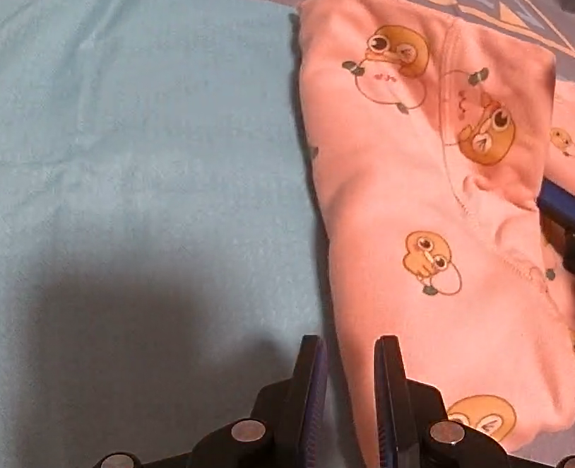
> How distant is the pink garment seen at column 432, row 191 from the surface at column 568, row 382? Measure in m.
0.102
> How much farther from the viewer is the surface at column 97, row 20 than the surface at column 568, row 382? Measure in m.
0.037
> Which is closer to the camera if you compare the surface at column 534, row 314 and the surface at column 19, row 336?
surface at column 19, row 336
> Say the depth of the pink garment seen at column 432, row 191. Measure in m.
0.174
